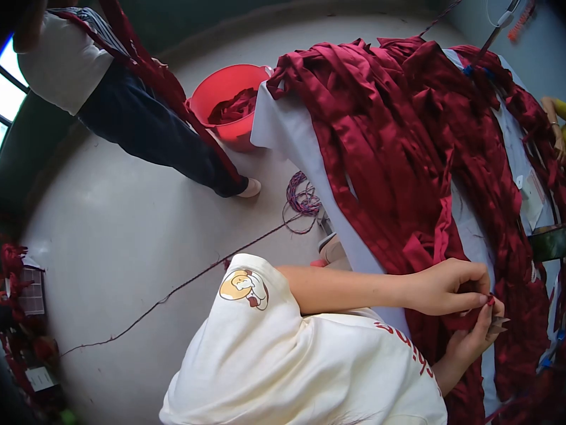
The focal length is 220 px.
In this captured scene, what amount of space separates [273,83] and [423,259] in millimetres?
430

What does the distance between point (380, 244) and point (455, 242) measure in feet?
0.53

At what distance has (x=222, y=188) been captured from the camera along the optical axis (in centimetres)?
108.5

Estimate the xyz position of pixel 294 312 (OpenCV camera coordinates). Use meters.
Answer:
(0.013, 0.116, 0.233)

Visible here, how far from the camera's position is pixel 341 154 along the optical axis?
0.37 m

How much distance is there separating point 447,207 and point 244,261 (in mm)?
340

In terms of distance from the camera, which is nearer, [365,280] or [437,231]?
[365,280]

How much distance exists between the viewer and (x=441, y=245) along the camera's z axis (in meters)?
0.27

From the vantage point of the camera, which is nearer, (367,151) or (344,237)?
(367,151)

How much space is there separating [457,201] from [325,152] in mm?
300

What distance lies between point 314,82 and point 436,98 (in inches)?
10.12

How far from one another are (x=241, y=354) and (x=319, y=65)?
0.47m

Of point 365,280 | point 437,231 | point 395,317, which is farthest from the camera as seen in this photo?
point 395,317

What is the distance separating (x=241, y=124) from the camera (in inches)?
48.02

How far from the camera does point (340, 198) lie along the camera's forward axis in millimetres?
364

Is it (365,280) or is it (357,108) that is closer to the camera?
(365,280)

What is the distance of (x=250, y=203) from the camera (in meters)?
1.20

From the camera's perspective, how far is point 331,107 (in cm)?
34.5

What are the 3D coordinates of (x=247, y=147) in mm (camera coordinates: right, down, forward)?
(-201, -362, 1172)

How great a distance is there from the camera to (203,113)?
3.587 ft

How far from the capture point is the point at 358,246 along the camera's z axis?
0.36m

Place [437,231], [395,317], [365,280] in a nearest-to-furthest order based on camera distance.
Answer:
[365,280]
[437,231]
[395,317]

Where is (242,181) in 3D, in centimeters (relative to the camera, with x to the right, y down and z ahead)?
(-20.6, -15.8, 109.5)
